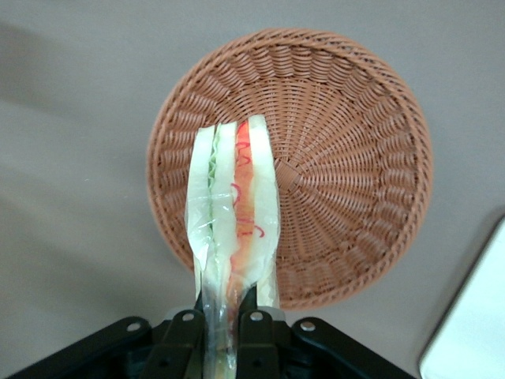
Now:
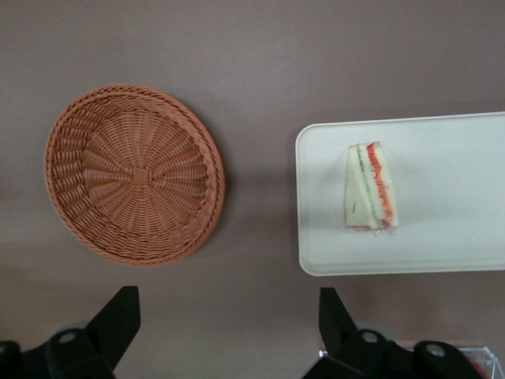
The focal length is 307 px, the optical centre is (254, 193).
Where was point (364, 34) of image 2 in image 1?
out of view
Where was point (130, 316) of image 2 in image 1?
on the gripper
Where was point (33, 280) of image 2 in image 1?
[48, 239]
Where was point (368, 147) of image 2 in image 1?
out of view
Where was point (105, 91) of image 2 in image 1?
[326, 43]
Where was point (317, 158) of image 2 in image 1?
out of view
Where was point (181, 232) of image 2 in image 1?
[300, 271]
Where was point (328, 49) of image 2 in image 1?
out of view
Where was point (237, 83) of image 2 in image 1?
[475, 117]
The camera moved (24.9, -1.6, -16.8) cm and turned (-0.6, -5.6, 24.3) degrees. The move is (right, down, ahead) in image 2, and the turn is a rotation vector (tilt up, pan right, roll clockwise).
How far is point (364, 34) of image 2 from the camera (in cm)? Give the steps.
In image 1: out of view, so can't triangulate
Estimated depth ≈ 45.7 cm
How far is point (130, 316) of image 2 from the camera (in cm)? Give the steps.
In image 1: it moves with the camera, so can't triangulate
Estimated depth ≈ 13.9 cm
